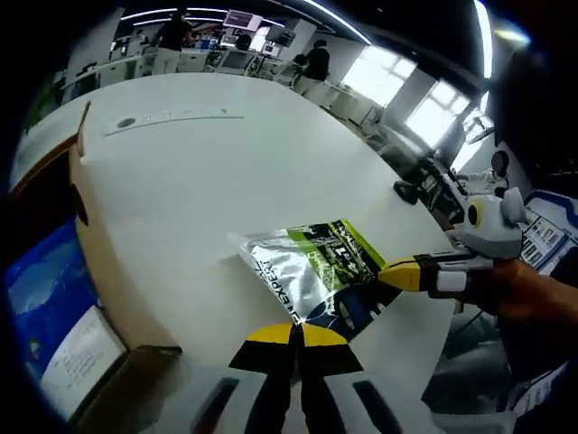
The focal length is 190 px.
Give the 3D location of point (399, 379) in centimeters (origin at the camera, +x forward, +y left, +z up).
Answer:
(14.7, -11.6, -16.4)

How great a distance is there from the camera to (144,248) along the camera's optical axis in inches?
4.94

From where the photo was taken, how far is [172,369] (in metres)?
0.09

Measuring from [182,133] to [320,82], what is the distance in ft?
10.45

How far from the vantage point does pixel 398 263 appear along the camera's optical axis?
17.6 centimetres

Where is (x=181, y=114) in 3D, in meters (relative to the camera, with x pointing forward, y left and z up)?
(0.264, 0.227, 0.238)

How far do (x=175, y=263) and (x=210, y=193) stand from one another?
0.09m

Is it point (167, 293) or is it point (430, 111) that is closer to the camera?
point (167, 293)

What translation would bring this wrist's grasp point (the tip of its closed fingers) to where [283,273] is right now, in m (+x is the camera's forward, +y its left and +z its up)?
(0.006, 0.008, 0.024)

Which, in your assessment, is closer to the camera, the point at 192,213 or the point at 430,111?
the point at 192,213

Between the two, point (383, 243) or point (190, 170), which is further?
point (383, 243)

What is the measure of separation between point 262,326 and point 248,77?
1010mm

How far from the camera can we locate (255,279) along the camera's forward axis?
0.16 meters

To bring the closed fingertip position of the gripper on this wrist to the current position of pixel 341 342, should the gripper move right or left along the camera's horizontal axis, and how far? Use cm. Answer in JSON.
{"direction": "right", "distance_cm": 2.5}

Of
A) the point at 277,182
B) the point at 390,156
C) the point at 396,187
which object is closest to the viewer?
the point at 277,182

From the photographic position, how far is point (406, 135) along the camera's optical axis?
3.07 m

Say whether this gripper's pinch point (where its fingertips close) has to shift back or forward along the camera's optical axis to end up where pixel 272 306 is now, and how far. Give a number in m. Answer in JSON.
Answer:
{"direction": "forward", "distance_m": 0.026}

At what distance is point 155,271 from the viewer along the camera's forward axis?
0.398 feet

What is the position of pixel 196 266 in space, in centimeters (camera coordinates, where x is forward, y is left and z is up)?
(14.1, 8.5, -2.5)

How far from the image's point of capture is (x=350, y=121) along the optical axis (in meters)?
3.77

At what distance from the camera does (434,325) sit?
0.22 meters

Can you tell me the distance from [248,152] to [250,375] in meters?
0.28

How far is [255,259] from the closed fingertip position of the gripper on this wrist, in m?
0.04

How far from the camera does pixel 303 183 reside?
27.0cm

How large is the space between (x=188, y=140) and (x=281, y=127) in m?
0.21

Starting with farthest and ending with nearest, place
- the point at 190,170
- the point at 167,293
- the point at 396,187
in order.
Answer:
the point at 396,187
the point at 190,170
the point at 167,293

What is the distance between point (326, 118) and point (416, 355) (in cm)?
70.9
